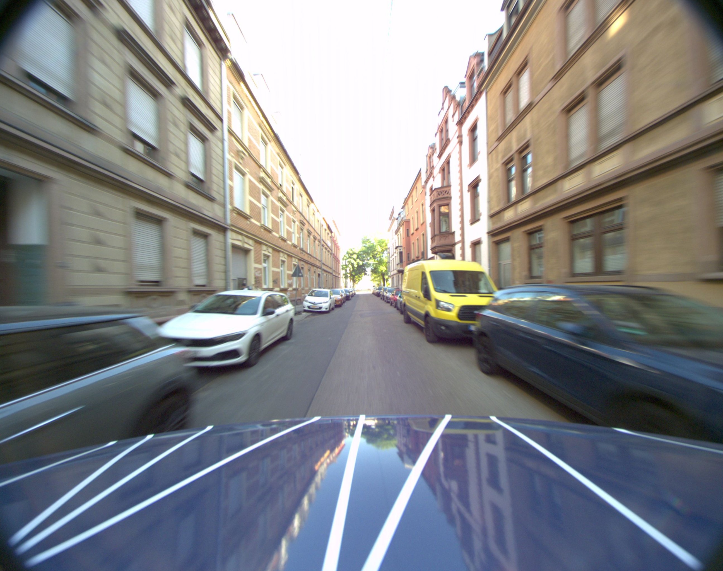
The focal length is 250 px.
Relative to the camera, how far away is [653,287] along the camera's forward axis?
220 inches

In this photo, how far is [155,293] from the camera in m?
6.77

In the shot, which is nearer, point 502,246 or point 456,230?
point 502,246

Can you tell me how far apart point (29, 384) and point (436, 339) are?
20.0ft

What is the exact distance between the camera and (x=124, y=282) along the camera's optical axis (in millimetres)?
6012

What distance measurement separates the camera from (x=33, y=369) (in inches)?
61.9

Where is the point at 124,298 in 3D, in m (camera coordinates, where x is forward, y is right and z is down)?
(5.97, -5.61, 0.23)

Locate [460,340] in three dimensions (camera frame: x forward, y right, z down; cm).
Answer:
(587, 226, 121)

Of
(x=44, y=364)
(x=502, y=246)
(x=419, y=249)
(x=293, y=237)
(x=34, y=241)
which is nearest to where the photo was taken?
(x=44, y=364)

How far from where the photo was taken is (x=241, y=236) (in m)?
11.6

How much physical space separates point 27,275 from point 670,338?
9.13 meters

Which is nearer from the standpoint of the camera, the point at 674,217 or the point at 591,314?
the point at 591,314

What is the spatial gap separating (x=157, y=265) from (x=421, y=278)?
7.71m

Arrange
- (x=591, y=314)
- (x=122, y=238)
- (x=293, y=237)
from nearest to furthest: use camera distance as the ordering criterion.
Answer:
1. (x=591, y=314)
2. (x=122, y=238)
3. (x=293, y=237)

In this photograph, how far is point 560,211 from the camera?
8.04 metres

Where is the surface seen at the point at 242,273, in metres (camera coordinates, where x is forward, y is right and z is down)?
(12.82, -6.07, -0.72)

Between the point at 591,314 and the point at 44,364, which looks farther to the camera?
the point at 591,314

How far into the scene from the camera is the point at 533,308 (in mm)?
3447

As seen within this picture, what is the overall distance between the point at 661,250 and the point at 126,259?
39.6 feet

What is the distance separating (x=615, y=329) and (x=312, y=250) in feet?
89.2

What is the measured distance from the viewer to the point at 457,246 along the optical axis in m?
17.0

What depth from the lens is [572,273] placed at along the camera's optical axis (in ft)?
26.2

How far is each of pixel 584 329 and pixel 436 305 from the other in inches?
149
